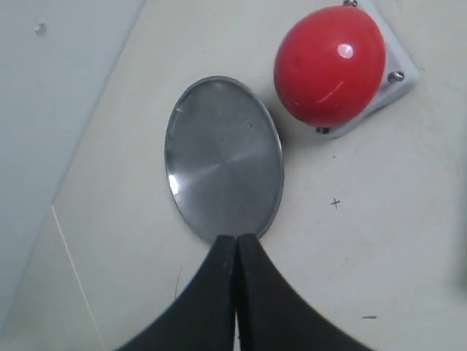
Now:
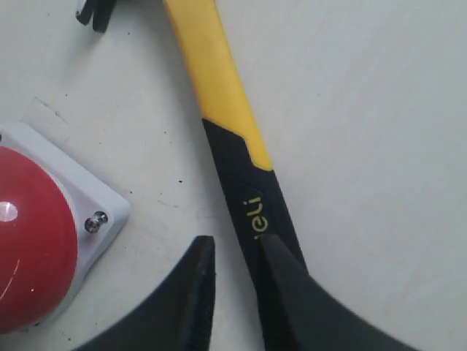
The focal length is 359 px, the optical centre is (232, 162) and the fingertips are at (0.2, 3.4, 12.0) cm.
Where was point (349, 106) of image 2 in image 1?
out of view
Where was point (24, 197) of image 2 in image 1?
[360, 45]
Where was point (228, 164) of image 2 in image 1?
out of view
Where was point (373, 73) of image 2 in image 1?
out of view
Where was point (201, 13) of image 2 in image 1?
out of view
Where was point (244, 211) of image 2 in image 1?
out of view
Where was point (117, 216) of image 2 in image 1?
[409, 80]
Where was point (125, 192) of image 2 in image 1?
[420, 68]
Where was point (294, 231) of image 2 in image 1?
out of view
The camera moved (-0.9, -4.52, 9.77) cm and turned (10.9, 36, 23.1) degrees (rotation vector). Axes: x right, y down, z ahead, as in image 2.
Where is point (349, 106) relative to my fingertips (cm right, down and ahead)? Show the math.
Same point in image 1: out of view, so can't triangulate
Depth by eye ~ 19.3 cm
Right of the camera = (x - centre x) * depth / focal length = (349 - 232) * 19.3 / 359 = 6.3 cm
Down from the camera = (y - centre y) * depth / focal length = (106 - 162) * 19.3 / 359 = -3.0 cm
From the fingertips = (right, down, depth) - fingertips = (6.3, -3.0, 19.3) - (0.2, 3.4, 12.0) = (6.1, -6.4, 7.3) cm
Is that point where the fingertips would close? no
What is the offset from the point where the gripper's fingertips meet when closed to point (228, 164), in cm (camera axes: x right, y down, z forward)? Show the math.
Same point in image 1: out of view, so can't triangulate
Depth by eye ~ 17.9 cm
Right of the camera = (x - centre x) * depth / focal length = (228 - 232) * 17.9 / 359 = -0.2 cm
Down from the camera = (y - centre y) * depth / focal length = (164 - 162) * 17.9 / 359 = 0.1 cm
From the fingertips = (right, down, depth) - fingertips = (-0.2, 0.1, 17.9) - (0.2, 3.4, 12.0) = (-0.4, -3.3, 5.9) cm
Is that point where the fingertips would close? no
